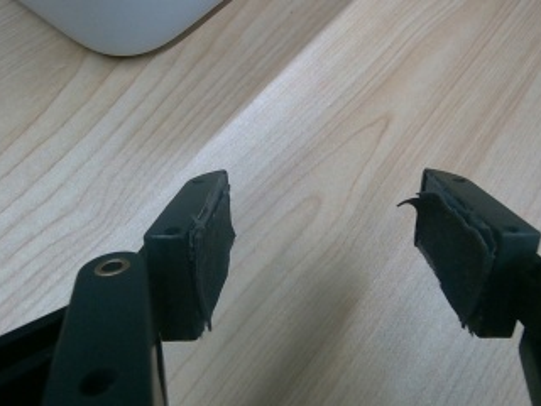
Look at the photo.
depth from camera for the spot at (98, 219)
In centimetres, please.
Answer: 13.8 centimetres
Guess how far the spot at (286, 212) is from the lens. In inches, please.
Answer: 5.4 inches
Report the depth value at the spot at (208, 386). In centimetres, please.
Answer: 11.6 centimetres
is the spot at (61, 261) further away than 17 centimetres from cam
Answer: no
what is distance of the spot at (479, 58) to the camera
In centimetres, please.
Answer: 16.6 centimetres
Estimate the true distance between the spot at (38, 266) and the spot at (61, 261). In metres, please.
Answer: 0.008 metres
